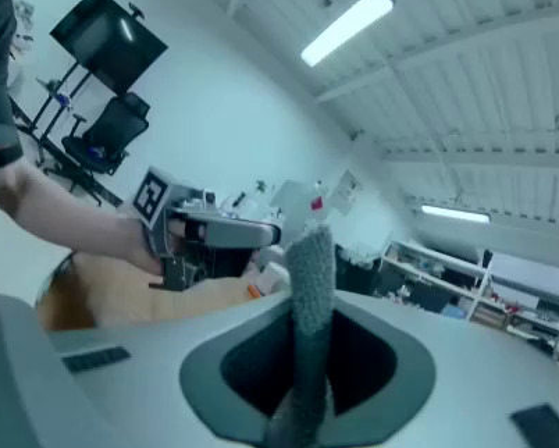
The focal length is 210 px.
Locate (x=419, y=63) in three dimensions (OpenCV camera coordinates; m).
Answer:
(1.177, -1.354, 1.204)

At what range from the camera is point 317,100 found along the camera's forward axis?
2582 millimetres

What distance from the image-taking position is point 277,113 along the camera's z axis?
248.0cm

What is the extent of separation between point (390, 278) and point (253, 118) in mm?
3165

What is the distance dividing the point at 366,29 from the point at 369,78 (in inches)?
20.74

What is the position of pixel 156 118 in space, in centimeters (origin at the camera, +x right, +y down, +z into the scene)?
(-142.3, -110.1, 204.1)

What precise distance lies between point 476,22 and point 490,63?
371 mm

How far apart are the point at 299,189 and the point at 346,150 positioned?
45.52 inches

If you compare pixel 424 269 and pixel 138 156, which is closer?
pixel 138 156

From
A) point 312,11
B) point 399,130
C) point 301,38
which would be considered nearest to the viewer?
point 312,11

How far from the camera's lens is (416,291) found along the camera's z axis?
2661mm

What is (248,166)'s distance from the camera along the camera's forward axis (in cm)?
249.8

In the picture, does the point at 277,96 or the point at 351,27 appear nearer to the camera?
the point at 351,27

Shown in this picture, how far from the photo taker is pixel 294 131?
260.3cm

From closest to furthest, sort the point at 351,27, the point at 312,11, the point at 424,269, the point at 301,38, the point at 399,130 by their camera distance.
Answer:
the point at 351,27 < the point at 312,11 < the point at 301,38 < the point at 399,130 < the point at 424,269

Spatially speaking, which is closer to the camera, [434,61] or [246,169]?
[434,61]

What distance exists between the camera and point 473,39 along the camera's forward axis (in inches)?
27.69

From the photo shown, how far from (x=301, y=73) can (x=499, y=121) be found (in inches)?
99.87

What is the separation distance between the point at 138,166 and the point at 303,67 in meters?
2.40

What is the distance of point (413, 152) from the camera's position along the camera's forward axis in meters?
2.53

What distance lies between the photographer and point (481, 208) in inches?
98.48

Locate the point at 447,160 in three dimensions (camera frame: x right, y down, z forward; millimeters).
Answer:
(2118, -735, 2052)

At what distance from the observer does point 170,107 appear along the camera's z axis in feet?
6.75
